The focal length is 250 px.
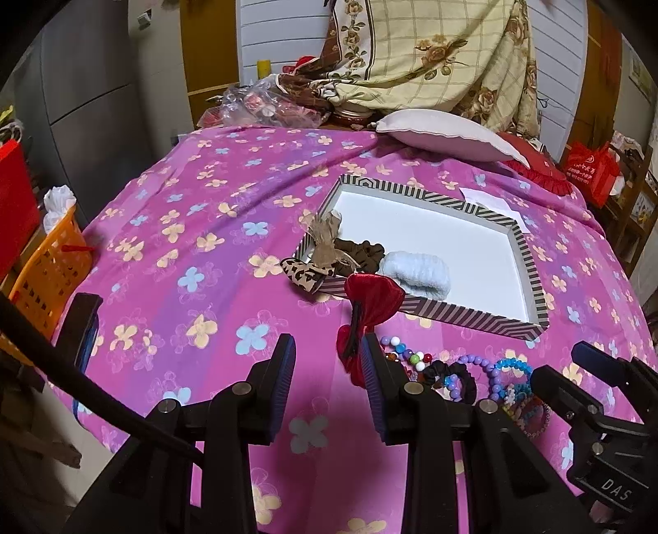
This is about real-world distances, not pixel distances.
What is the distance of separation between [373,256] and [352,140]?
0.453 meters

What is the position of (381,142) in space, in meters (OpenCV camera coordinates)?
(0.138, -0.356, 0.598)

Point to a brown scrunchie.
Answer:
(358,253)

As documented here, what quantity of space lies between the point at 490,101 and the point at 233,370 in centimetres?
118.1

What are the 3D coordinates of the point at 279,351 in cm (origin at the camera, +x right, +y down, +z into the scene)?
(-2.1, 3.2, 10.4)

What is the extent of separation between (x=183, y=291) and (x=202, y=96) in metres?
1.280

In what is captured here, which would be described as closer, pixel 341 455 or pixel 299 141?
pixel 341 455

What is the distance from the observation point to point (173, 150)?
0.610 m

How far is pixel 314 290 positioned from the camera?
0.257 metres

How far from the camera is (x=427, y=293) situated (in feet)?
0.875

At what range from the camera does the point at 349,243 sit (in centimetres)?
31.7

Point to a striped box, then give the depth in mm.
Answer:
(465,312), 242 mm

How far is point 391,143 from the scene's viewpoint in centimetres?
60.3

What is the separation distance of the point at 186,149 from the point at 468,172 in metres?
0.752

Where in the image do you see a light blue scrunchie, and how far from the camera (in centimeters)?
(415, 273), 26.3 centimeters

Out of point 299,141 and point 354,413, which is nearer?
point 354,413

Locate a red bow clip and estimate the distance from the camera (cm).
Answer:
[366, 308], 19.9 cm

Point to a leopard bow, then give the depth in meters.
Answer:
(302,273), 0.254 meters

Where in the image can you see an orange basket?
(49, 267)

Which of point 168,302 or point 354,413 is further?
point 168,302

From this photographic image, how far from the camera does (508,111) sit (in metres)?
0.682

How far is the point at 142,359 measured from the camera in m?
0.223

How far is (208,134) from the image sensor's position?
2.127 ft
